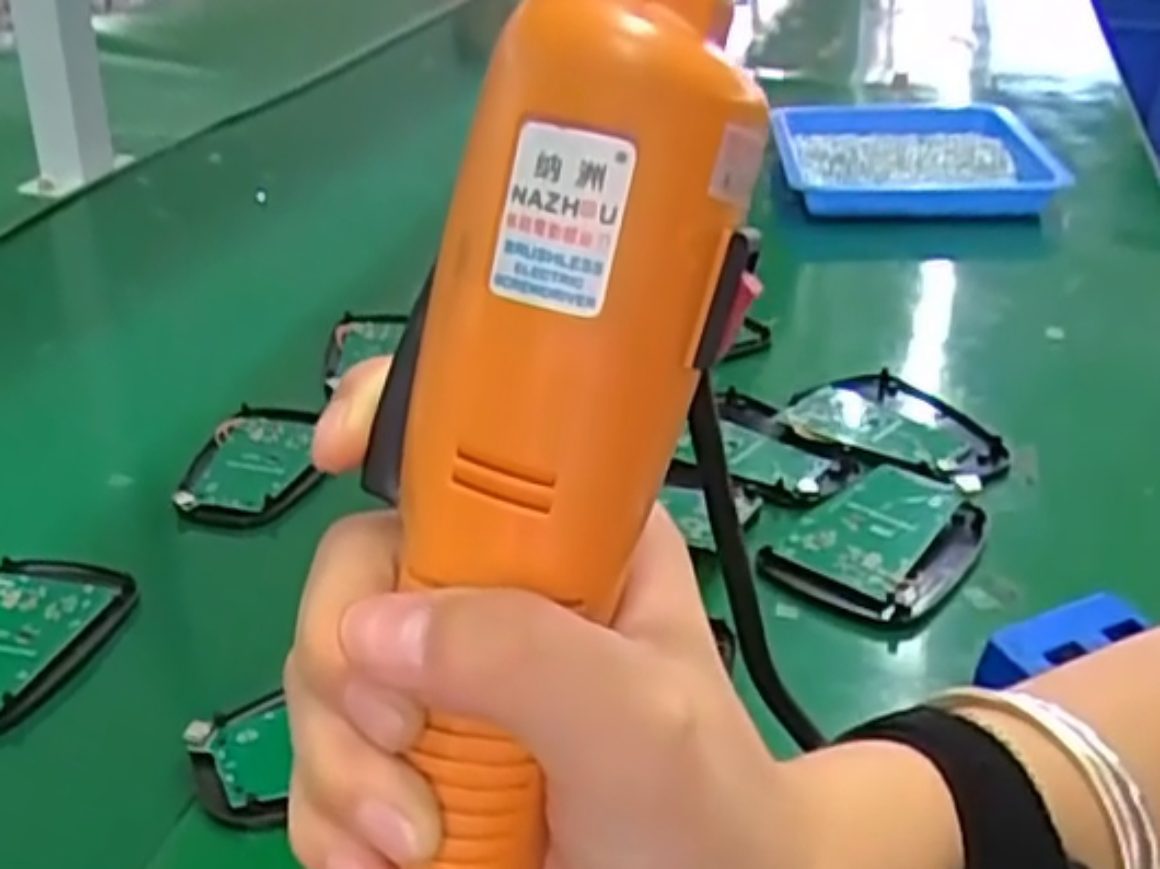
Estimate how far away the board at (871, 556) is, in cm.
47.1
